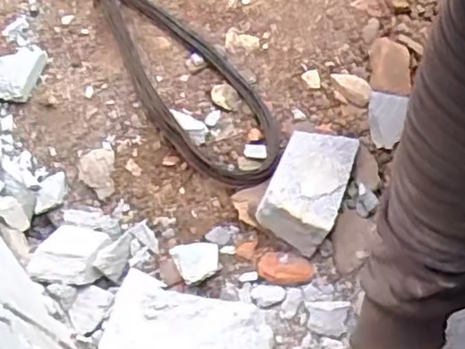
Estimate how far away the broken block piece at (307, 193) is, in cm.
69.8
